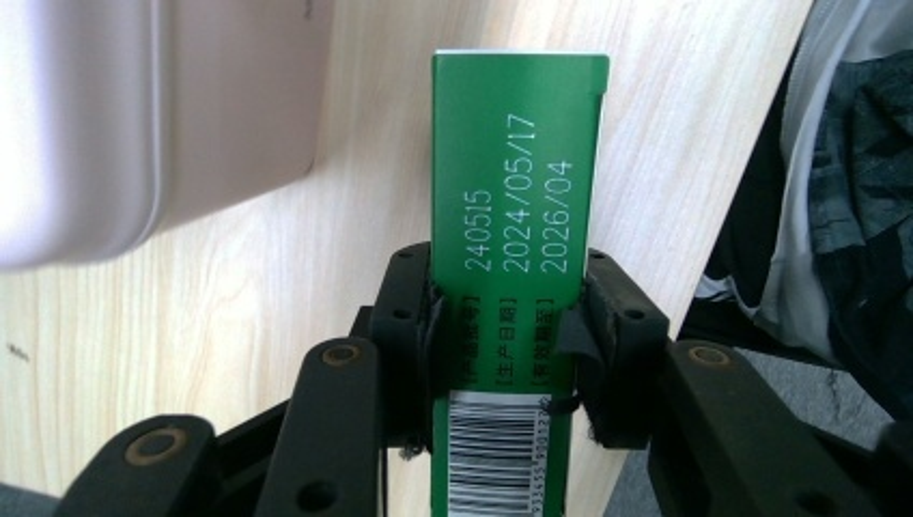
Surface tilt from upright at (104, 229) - 17°
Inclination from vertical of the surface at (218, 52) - 2°
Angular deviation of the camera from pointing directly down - 18°
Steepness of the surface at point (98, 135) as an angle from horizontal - 69°
